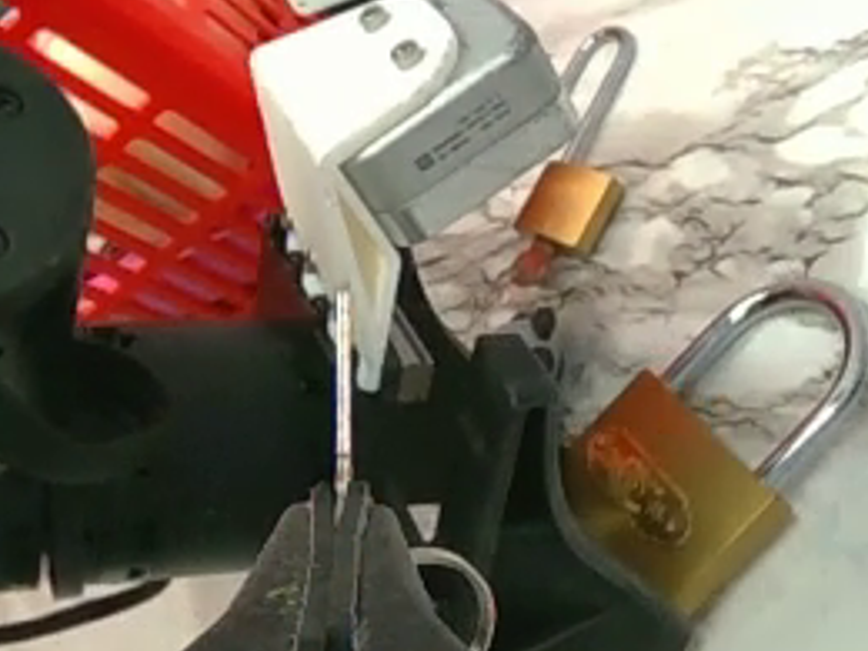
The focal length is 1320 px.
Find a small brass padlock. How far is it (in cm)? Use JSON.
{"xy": [565, 218], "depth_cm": 41.4}
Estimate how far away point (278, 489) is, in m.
0.274
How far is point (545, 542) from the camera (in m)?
0.285
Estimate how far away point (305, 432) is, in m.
0.274
